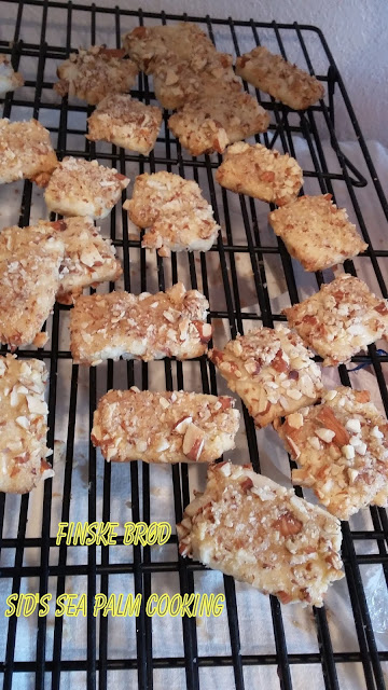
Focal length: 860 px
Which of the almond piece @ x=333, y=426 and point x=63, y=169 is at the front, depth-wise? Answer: The almond piece @ x=333, y=426
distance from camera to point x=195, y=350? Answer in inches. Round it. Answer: Approx. 13 in
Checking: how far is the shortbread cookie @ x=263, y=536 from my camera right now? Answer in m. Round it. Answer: Approx. 0.29 m
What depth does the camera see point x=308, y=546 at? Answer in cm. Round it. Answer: Approx. 29 cm
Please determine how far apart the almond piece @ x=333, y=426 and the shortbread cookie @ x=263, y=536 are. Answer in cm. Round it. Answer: Approx. 5 cm
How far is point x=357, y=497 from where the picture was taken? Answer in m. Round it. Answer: Approx. 0.30 m
